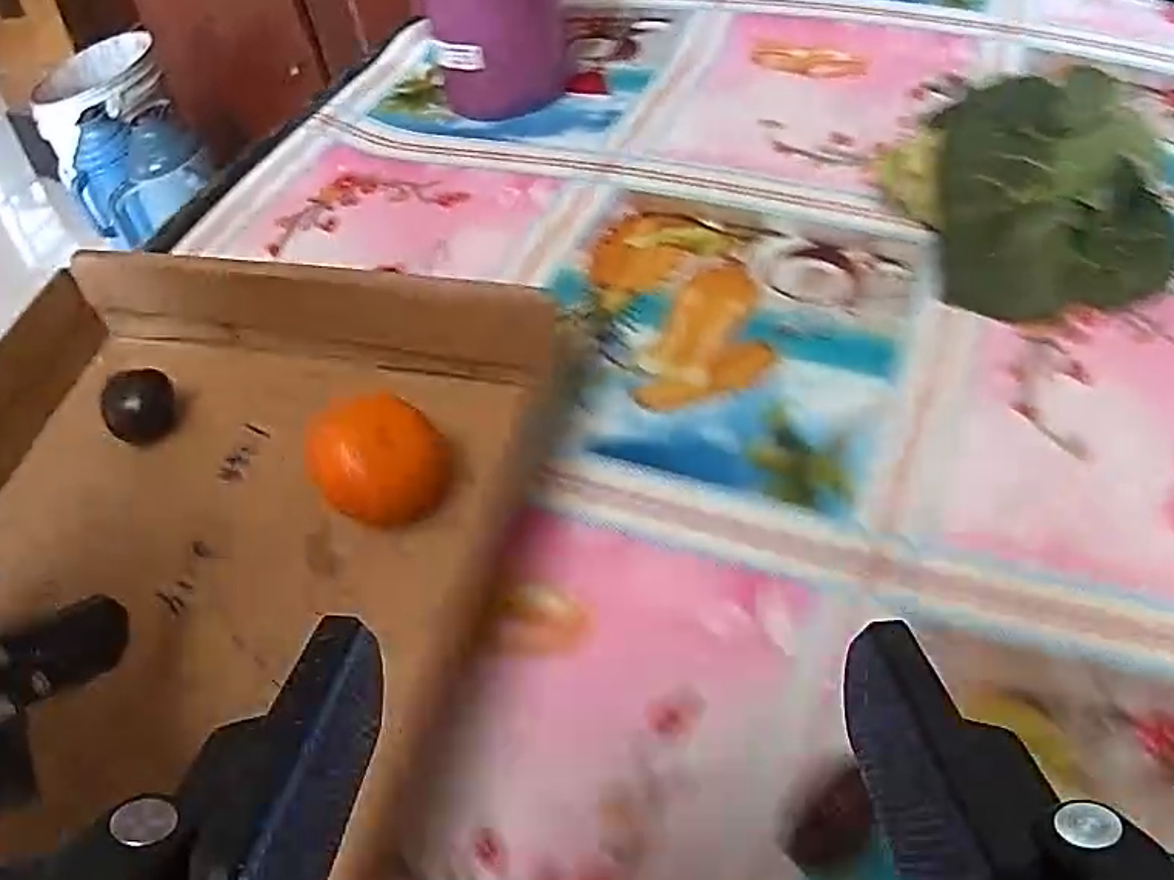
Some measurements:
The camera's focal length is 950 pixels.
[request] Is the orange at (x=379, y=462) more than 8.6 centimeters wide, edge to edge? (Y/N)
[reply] N
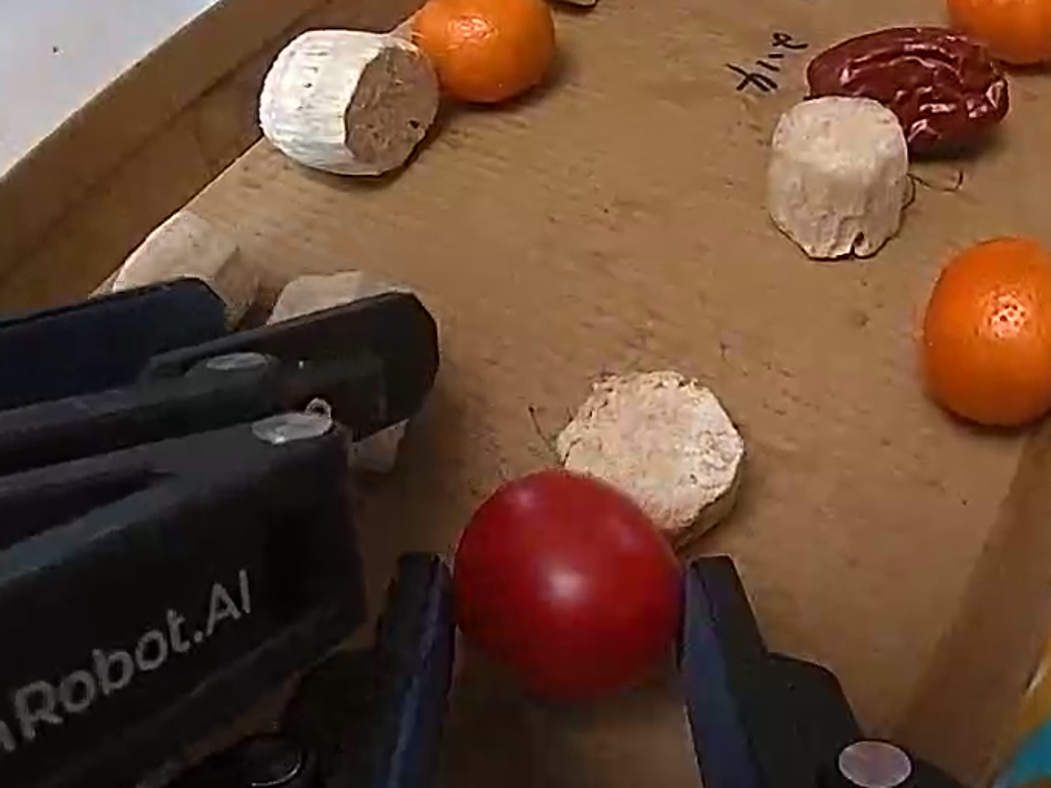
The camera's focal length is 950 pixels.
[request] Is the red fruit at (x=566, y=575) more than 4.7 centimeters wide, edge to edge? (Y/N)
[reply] N
